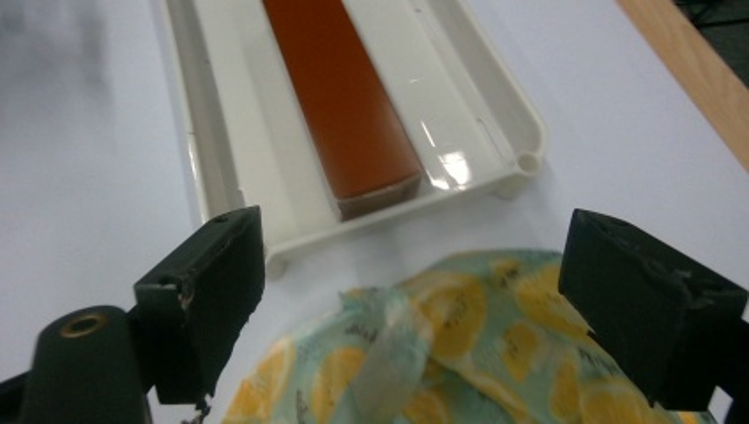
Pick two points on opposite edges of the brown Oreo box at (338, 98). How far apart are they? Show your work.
Actual size ~ 4.7 cm
Edge pixels: (302, 112), (380, 83)
Size in the image = sqrt((380 - 302)**2 + (112 - 83)**2) = 83 px
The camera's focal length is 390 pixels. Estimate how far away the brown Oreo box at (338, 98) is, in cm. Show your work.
Depth = focal length * actual size / size in the image = 390 * 4.7 / 83 = 22.1 cm
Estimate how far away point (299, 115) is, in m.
0.276
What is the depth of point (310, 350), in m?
0.188
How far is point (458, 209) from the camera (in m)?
0.254
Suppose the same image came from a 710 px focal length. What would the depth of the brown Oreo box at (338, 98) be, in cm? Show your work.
Depth = focal length * actual size / size in the image = 710 * 4.7 / 83 = 40.2 cm
